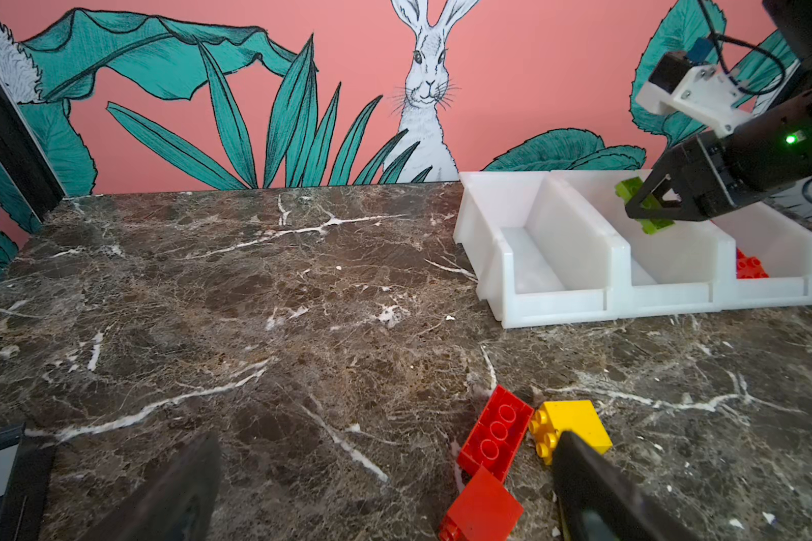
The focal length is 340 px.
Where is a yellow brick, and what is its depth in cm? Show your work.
Position in the image: (560, 416)
Endpoints: (533, 436), (601, 422)
Size in the image = sqrt((601 - 533)^2 + (436 - 422)^2) = 69 px
Real size: about 4.9 cm
Distance = focal length * real size / size in the image = 340 * 4.9 / 69 = 24.1 cm
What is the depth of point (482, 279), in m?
0.360
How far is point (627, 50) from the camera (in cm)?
51.8
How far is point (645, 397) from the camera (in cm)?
30.5
